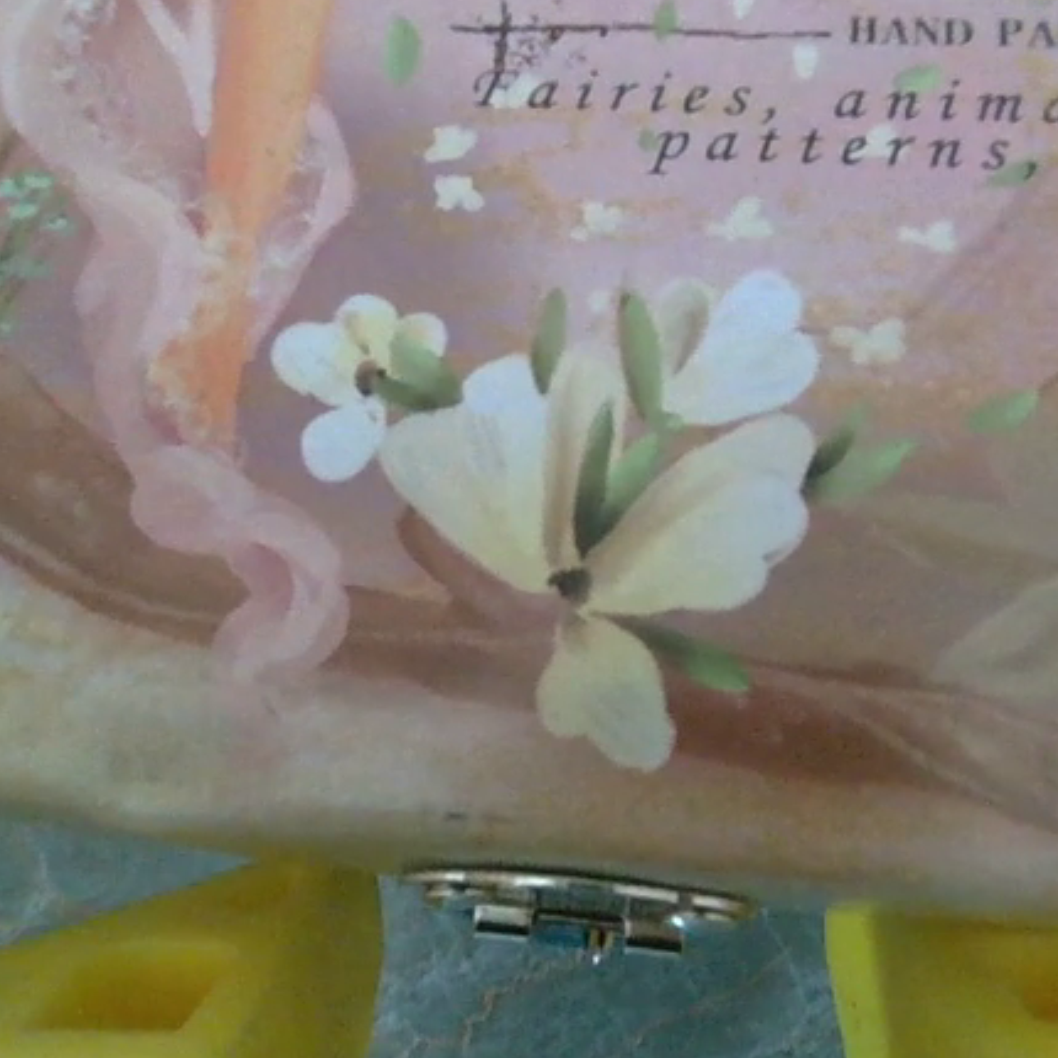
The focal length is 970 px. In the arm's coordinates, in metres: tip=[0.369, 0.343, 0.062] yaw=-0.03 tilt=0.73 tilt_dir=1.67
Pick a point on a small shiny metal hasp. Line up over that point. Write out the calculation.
Small shiny metal hasp: pixel (542, 896)
Spot straight below the gripper: (604, 885)
Offset right in the picture ≈ -0.001 m
Offset up in the picture ≈ 0.001 m
Picture right, in the arm's axes = (cos(yaw), sin(yaw)) = (cos(-0.03), sin(-0.03)) = (1.000, -0.030)
Picture up, in the arm's axes = (-sin(yaw), cos(yaw)) = (0.030, 1.000)
Move = offset right × picture right + offset up × picture up = -0.001 × (1.000, -0.030) + 0.001 × (0.030, 1.000) = (-0.001, 0.001) m
Goal = tip + move = (0.369, 0.343) + (-0.001, 0.001) = (0.368, 0.344) m
Distance to move = √((-0.001)² + 0.001²) = 0.001 m
Lined up before moving (within 0.02 m)? 0.001 < 0.02, so yes
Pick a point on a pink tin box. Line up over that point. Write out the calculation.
Pink tin box: pixel (616, 434)
Spot straight below the gripper: (604, 885)
Offset right in the picture ≈ 0.006 m
Offset up in the picture ≈ 0.030 m
Picture right, in the arm's axes = (cos(yaw), sin(yaw)) = (cos(-0.03), sin(-0.03)) = (1.000, -0.030)
Picture up, in the arm's axes = (-sin(yaw), cos(yaw)) = (0.030, 1.000)
Move = offset right × picture right + offset up × picture up = 0.006 × (1.000, -0.030) + 0.030 × (0.030, 1.000) = (0.007, 0.030) m
Goal = tip + move = (0.369, 0.343) + (0.007, 0.030) = (0.376, 0.373) m
Distance to move = √(0.007² + 0.030²) = 0.031 m
Lined up before moving (within 0.02 m)? 0.031 ≥ 0.02, so no
